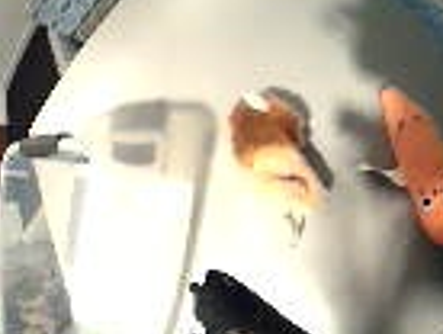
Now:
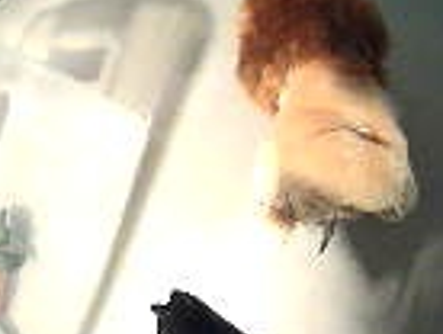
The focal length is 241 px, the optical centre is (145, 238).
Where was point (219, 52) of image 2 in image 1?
[223, 140]
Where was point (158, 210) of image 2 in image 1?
[207, 237]
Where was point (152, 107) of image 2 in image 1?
[193, 179]
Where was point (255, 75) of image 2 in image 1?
[242, 158]
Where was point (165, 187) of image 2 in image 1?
[209, 223]
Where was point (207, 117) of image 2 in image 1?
[224, 179]
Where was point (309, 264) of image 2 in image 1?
[297, 247]
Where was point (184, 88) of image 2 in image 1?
[209, 165]
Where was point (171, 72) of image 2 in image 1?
[201, 154]
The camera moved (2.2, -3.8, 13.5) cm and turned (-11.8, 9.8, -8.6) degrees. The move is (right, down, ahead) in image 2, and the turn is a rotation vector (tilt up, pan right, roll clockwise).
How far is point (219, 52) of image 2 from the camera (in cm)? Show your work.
In image 1: (223, 140)
Lens distortion: too large to triangulate
Depth by eye ≈ 14.8 cm
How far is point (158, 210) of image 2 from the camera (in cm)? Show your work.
In image 1: (207, 237)
Lens distortion: small
Corrected for the turn = (207, 237) rotated by (11.8, -9.8, 8.6) degrees = (168, 194)
Shift in y = 194 - 210 = -16 px
Pixels from centre = 194 - 238 = -44 px
Depth = (focal length · move down - pixels from centre · move ahead) / shift = (241 · (-3.8) - (-44) · 13.5) / (-16) = (-915.8 - (-594)) / (-16) = -321.8 / (-16) = 20.1 cm
